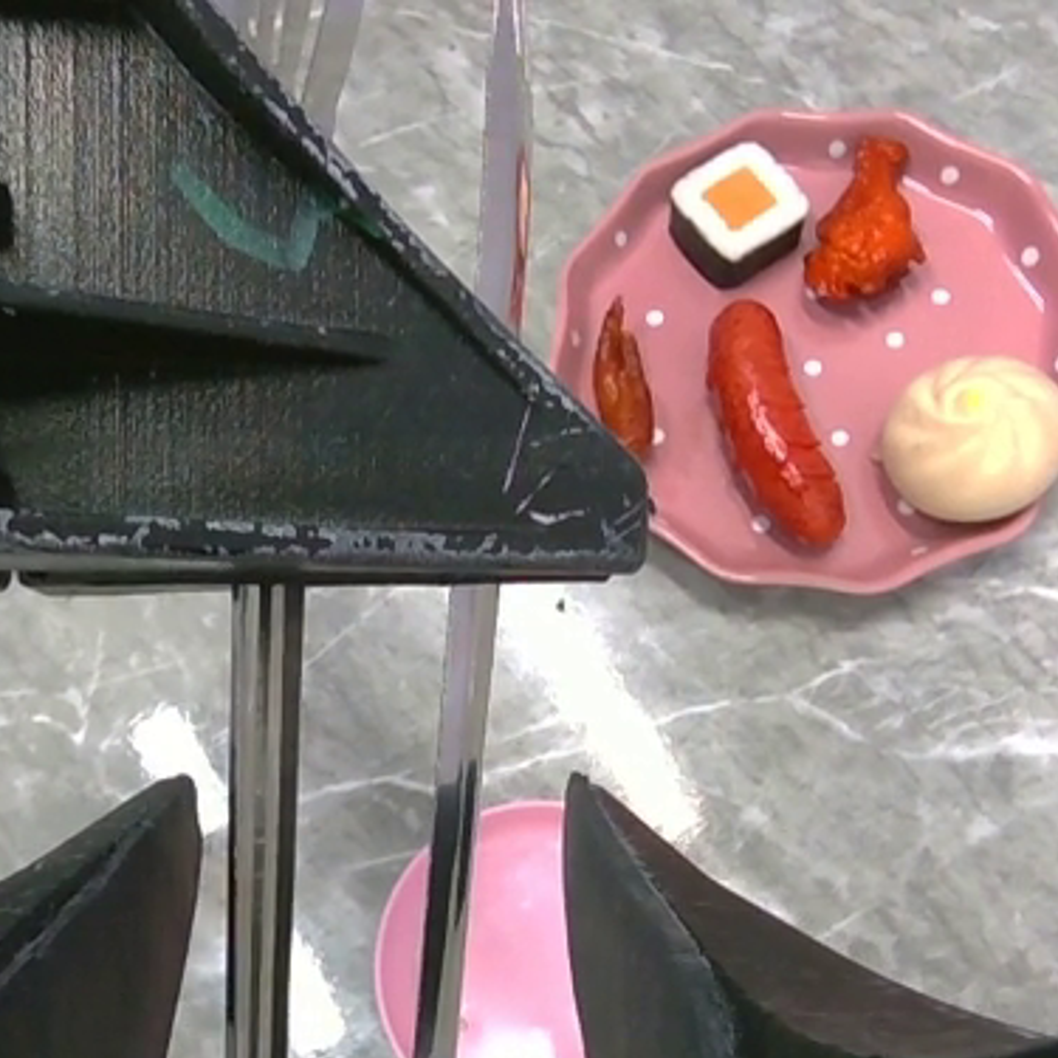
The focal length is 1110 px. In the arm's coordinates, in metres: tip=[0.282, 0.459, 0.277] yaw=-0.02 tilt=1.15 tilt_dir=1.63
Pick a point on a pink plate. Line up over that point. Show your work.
Pink plate: pixel (1002, 283)
Going straight down, the gripper lands at: (530, 913)
Gap right in the picture ≈ 0.183 m
Gap up in the picture ≈ 0.229 m
Picture right, in the arm's axes = (cos(yaw), sin(yaw)) = (cos(-0.02), sin(-0.02)) = (1.000, -0.020)
Picture up, in the arm's axes = (-sin(yaw), cos(yaw)) = (0.020, 1.000)
Move = gap right · picture right + gap up · picture up = 0.183 · (1.000, -0.020) + 0.229 · (0.020, 1.000) = (0.188, 0.225) m
Goal = tip + move = (0.282, 0.459) + (0.188, 0.225) = (0.470, 0.684) m
Distance to move = √(0.188² + 0.225²) = 0.293 m
Lined up to begin with (within 0.02 m)? 0.293 ≥ 0.02, so no
